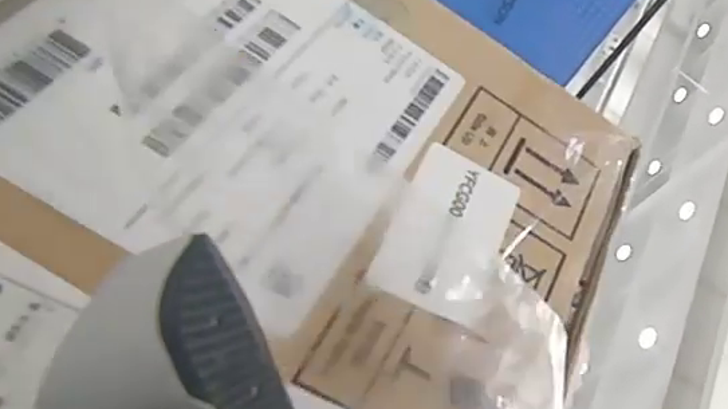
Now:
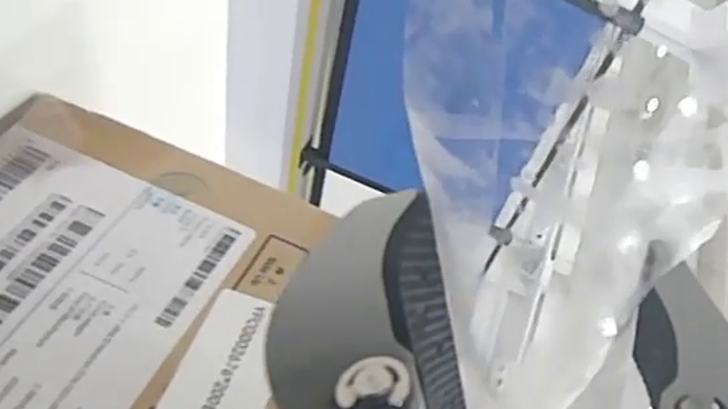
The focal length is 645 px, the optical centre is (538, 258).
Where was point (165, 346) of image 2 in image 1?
[374, 200]
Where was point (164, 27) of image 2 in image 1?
out of view
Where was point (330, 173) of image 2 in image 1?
hidden
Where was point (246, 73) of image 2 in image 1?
out of view
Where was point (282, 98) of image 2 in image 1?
out of view
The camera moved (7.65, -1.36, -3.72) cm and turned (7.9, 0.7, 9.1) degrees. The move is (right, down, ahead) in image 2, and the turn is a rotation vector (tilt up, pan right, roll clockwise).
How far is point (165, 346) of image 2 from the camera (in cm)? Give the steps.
Match in image 1: (374, 200)
Lens distortion: too large to triangulate
Estimated depth ≈ 20.7 cm
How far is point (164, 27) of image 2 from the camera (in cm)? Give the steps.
Match in image 1: out of view, so can't triangulate
Estimated depth ≈ 31.5 cm
